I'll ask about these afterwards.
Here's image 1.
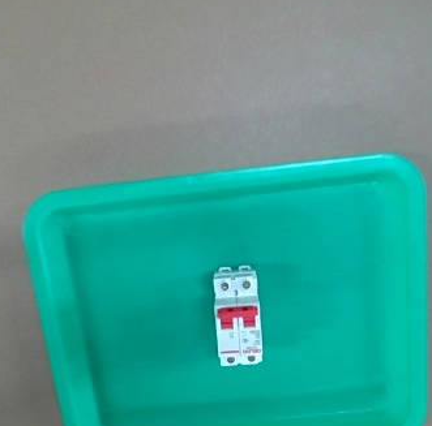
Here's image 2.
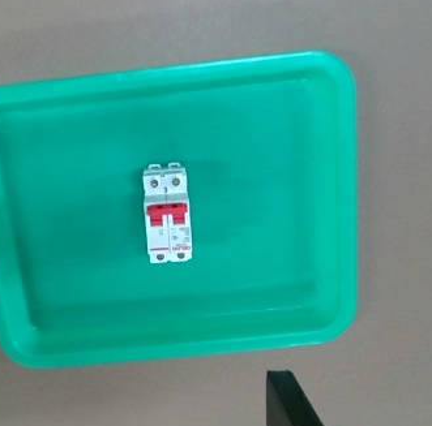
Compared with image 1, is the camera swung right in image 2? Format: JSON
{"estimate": "yes"}

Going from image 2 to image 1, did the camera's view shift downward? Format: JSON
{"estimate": "no"}

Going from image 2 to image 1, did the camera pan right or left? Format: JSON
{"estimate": "left"}

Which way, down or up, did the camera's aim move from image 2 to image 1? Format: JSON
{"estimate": "up"}

